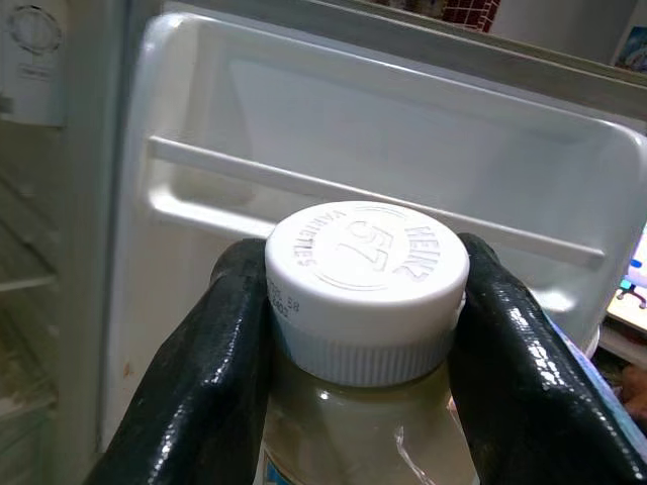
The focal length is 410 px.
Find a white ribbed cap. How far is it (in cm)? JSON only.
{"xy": [367, 277], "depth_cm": 6.6}
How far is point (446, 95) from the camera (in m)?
0.30
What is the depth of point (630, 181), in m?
0.27
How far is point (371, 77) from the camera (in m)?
0.30
